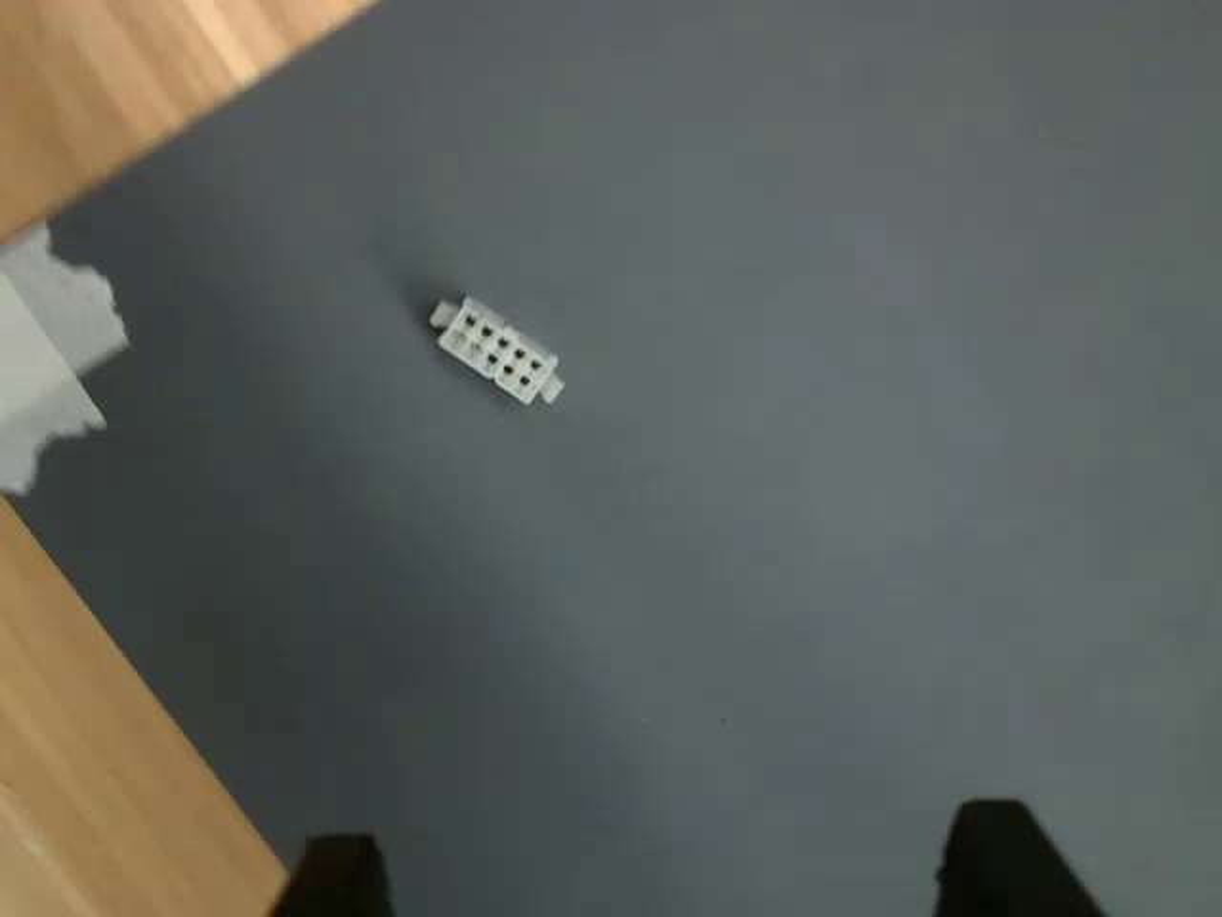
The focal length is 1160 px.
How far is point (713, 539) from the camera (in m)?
0.276
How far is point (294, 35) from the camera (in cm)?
24.8
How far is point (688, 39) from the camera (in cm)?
25.6
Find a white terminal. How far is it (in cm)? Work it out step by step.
Location: (478, 335)
Edge pixels: (435, 308), (559, 391)
Apparent size = √((559 - 435)² + (391 - 308)²) = 149 px
Actual size ≈ 3.3 cm
Depth = focal length × actual size / apparent size = 1160 × 3.3 / 149 = 25.7 cm
